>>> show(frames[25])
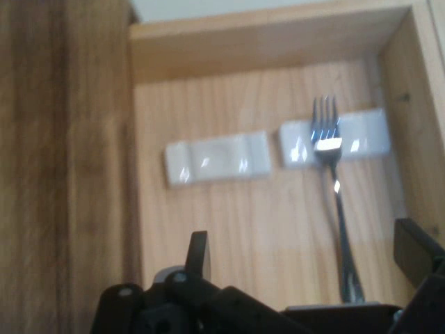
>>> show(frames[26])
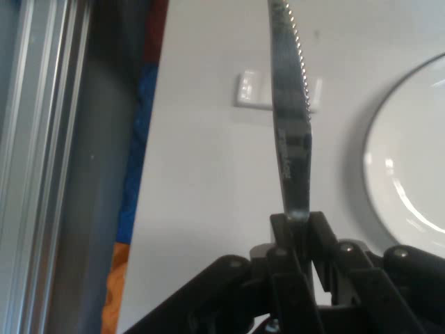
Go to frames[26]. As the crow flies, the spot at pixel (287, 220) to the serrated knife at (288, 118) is 4 cm.
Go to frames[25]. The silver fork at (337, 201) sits 42 cm from the camera.
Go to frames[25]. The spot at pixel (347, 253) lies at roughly 41 cm from the camera.
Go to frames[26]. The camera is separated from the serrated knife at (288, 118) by 16 cm.
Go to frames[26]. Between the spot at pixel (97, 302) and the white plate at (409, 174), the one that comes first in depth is the white plate at (409, 174).
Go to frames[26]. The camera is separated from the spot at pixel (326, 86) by 38 cm.
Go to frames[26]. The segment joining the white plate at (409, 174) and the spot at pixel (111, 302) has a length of 48 cm.
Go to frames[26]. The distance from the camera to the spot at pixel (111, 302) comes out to 64 cm.
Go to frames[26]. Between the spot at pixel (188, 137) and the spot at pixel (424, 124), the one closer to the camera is the spot at pixel (424, 124).
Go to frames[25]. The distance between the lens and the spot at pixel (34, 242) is 32 cm.
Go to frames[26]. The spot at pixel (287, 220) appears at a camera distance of 17 cm.
